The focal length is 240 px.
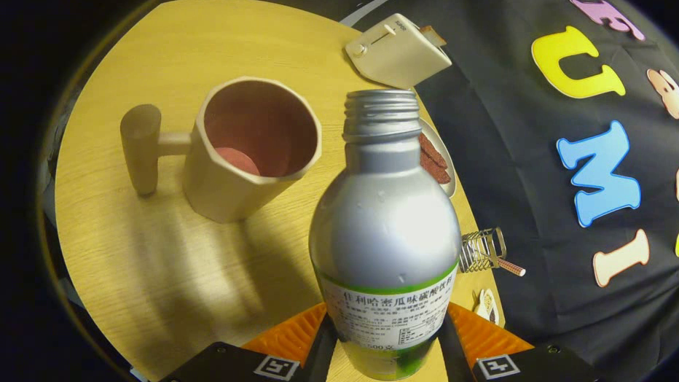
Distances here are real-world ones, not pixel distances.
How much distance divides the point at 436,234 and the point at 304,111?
0.147 meters

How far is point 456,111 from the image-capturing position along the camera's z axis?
2.248ft

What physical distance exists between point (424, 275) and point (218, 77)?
37.4 centimetres

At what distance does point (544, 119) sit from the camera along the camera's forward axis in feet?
1.638

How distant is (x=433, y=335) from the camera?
0.315 feet

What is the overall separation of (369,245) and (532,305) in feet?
2.981

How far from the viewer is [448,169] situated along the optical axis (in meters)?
0.547

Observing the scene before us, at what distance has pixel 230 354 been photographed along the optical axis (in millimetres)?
69

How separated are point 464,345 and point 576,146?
0.786m

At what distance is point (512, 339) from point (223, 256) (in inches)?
9.14

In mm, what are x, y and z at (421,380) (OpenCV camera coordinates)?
(102, 324, 231)

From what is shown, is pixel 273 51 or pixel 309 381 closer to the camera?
pixel 309 381

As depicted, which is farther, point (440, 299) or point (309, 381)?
point (440, 299)

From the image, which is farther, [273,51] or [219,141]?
[273,51]

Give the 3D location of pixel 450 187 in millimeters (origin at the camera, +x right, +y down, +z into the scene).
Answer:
(255, -12, 510)

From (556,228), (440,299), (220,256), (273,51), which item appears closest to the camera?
(440,299)

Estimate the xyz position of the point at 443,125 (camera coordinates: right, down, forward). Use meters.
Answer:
(0.336, -0.263, 0.722)

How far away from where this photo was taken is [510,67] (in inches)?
20.86

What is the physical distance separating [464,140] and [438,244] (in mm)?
743

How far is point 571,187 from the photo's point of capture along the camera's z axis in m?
0.467

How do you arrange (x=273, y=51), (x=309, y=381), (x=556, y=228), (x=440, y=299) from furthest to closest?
(x=556, y=228)
(x=273, y=51)
(x=440, y=299)
(x=309, y=381)

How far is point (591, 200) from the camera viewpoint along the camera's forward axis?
0.419m

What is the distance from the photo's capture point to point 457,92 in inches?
26.33
